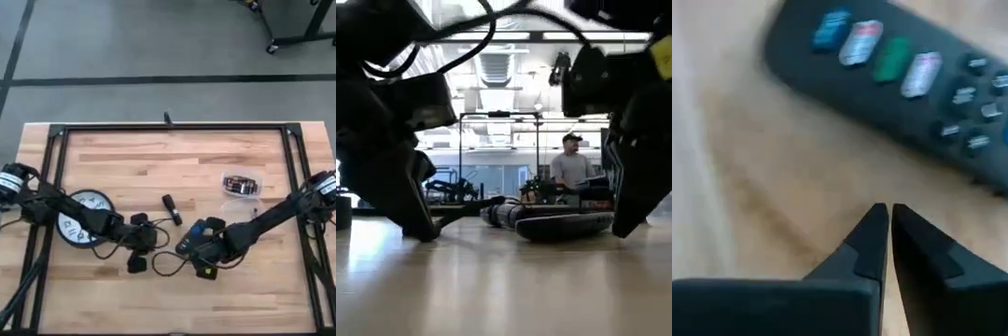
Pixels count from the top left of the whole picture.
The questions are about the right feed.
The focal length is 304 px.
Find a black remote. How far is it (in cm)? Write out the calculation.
Position in the image: (962, 121)
Edge pixels: (938, 156), (991, 54)
Size in the image = √((991 - 938)² + (156 - 54)²) = 115 px
True size ≈ 4.1 cm
Distance = focal length × true size / size in the image = 304 × 4.1 / 115 = 10.8 cm
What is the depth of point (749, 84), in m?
0.111
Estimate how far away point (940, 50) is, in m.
0.104
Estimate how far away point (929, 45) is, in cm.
10.4
